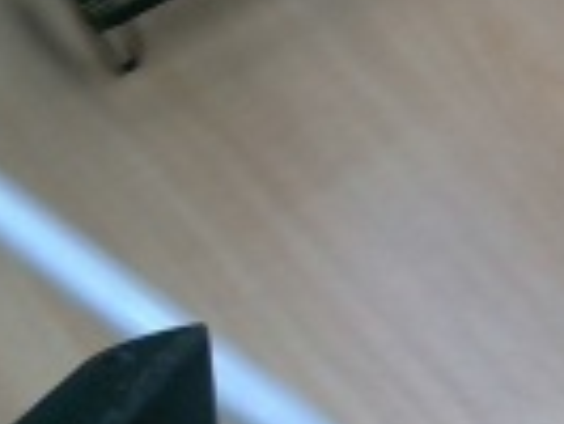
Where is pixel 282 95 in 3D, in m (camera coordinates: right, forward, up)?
(0.002, 0.342, 0.041)

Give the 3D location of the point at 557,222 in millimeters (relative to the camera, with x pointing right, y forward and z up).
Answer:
(88, 288, -3)

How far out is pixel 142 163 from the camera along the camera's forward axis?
33.4cm

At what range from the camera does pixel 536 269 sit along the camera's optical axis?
278 mm

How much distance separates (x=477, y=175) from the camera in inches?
11.99

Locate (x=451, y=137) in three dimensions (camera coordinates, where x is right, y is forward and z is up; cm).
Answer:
(5.8, 31.7, 2.6)

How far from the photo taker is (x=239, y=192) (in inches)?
12.55

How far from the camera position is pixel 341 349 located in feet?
0.903

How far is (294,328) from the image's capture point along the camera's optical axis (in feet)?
0.929

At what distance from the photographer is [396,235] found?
11.68 inches

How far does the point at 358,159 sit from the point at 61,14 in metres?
0.138

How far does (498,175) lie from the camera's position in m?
0.303

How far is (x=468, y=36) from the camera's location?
34.5cm
